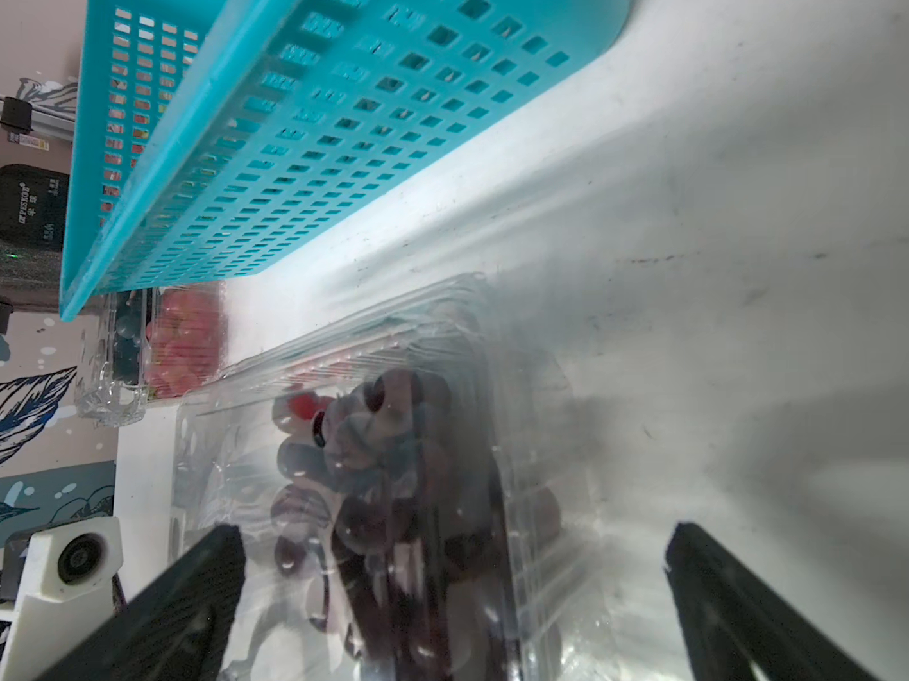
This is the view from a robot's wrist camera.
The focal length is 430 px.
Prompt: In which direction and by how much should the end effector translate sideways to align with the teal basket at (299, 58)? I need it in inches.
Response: 1.5 in to the left, more or less.

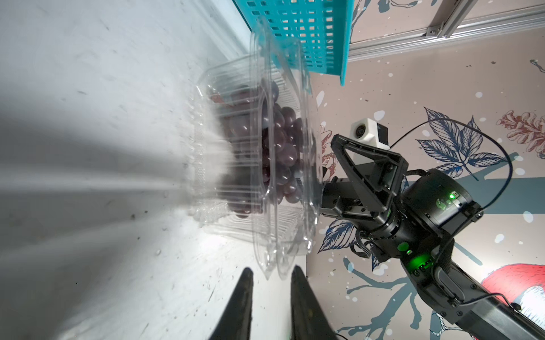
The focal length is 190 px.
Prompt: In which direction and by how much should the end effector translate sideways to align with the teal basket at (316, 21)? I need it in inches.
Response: 1.7 in to the right, more or less.

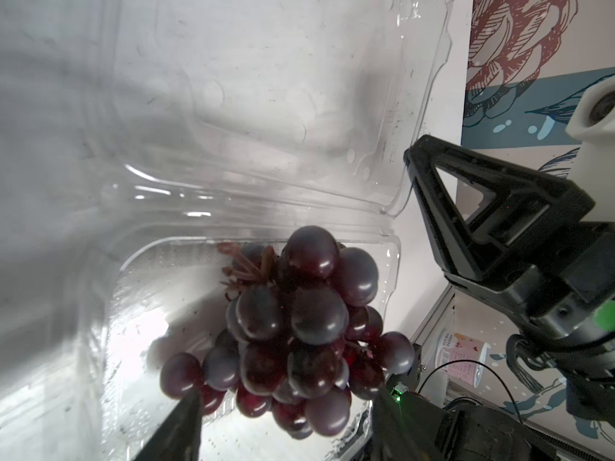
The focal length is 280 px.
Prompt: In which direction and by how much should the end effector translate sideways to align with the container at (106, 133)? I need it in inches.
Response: 2.6 in to the left, more or less.

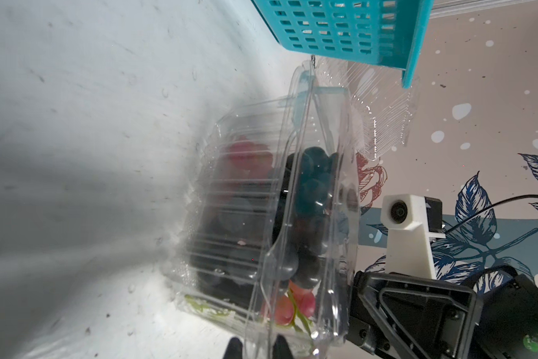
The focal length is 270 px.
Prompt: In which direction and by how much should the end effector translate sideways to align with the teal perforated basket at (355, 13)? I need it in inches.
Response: 2.4 in to the right, more or less.

